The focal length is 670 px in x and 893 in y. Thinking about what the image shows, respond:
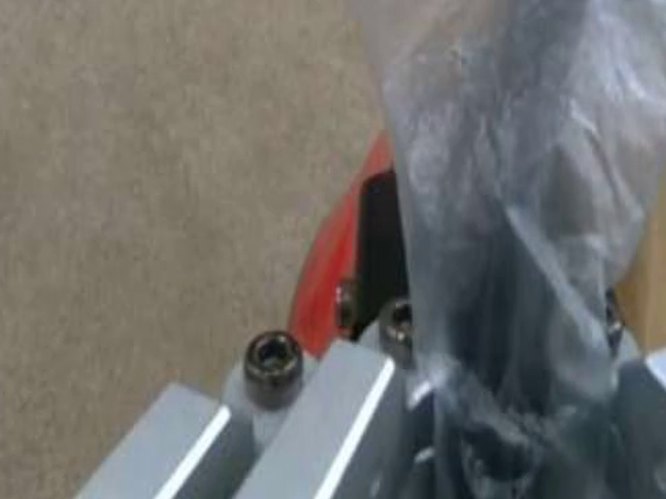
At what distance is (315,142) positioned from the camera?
543 mm

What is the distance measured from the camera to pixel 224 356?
460mm

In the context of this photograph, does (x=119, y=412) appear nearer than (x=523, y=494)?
No

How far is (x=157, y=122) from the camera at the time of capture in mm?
522

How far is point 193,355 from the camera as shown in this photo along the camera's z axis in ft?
1.496

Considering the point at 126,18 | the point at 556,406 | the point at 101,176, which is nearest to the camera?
the point at 556,406

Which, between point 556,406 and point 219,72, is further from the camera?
point 219,72

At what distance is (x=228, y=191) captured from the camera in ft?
1.672

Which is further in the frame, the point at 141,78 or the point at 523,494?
the point at 141,78

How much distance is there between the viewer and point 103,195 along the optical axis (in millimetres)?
490

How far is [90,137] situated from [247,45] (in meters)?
0.141

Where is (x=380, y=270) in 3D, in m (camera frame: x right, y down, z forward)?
(0.008, 0.003, 0.115)

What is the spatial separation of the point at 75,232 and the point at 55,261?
0.066 feet

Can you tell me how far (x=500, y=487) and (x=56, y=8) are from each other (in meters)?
0.546

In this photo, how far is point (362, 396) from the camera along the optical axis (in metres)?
0.083

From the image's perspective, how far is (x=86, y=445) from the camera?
16.64 inches

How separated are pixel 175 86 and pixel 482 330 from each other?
0.482m

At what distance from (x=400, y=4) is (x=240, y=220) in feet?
1.306

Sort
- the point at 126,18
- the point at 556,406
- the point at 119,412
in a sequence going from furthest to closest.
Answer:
1. the point at 126,18
2. the point at 119,412
3. the point at 556,406

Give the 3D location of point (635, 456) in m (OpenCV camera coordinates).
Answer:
(0.041, 0.021, 0.089)

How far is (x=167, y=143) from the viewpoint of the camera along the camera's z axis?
1.693 feet

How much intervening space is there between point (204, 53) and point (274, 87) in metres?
0.063

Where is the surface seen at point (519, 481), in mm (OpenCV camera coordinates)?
(25, 23, 91)
